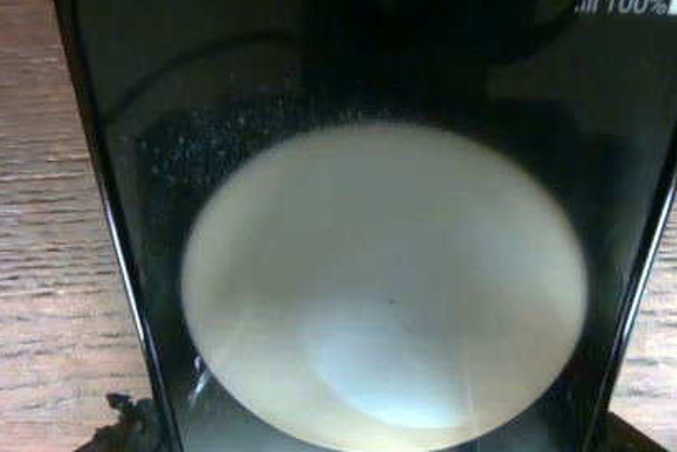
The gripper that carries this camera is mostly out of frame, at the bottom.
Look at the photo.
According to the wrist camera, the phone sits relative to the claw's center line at 5.8 cm up.
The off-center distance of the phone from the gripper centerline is 0.1 cm to the right.
